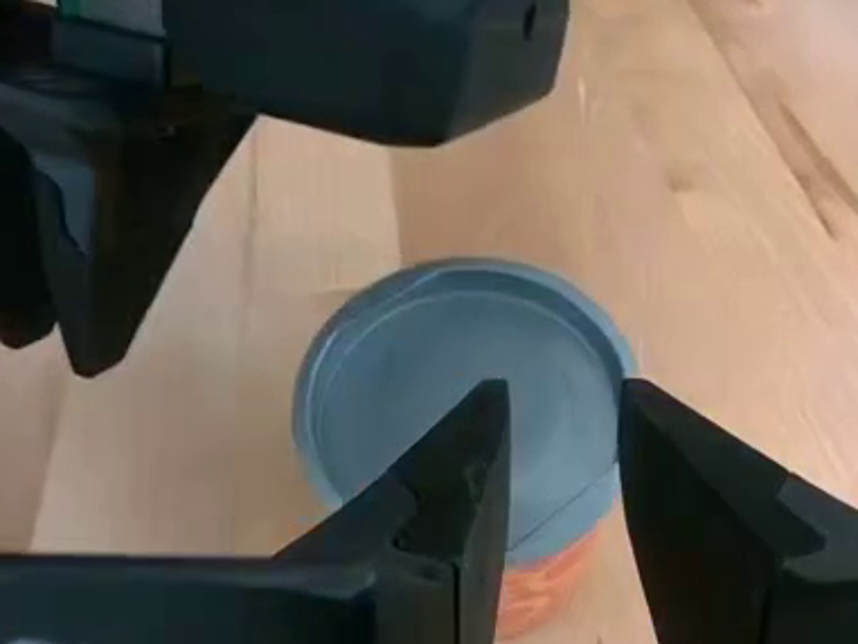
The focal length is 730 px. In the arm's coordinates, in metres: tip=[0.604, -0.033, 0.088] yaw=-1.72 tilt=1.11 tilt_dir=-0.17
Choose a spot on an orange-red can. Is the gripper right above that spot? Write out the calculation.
Orange-red can: pixel (442, 374)
Spot straight below the gripper: (551, 459)
Gap right in the picture ≈ -0.019 m
Gap up in the picture ≈ 0.016 m
Picture right, in the arm's axes = (cos(yaw), sin(yaw)) = (cos(-1.72), sin(-1.72)) = (-0.149, -0.989)
Picture up, in the arm's axes = (-sin(yaw), cos(yaw)) = (0.989, -0.149)
Move = gap right × picture right + gap up × picture up = -0.019 × (-0.149, -0.989) + 0.016 × (0.989, -0.149) = (0.019, 0.016) m
Target = tip + move = (0.604, -0.033) + (0.019, 0.016) = (0.623, -0.017) m
Distance to move = √(0.019² + 0.016²) = 0.025 m
Lined up (within 0.02 m)? 0.025 ≥ 0.02, so no
